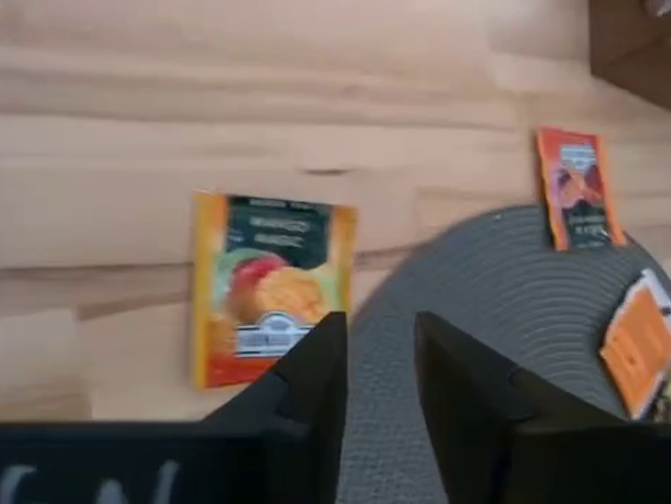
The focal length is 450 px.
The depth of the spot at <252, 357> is 17 centimeters.
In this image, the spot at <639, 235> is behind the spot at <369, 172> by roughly 9 centimeters.
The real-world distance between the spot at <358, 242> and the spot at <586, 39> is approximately 24 centimeters.
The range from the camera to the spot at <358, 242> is 21 centimeters.
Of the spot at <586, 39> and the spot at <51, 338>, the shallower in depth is the spot at <51, 338>.
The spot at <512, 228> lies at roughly 25 centimeters from the camera.
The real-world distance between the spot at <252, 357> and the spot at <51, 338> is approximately 7 centimeters.
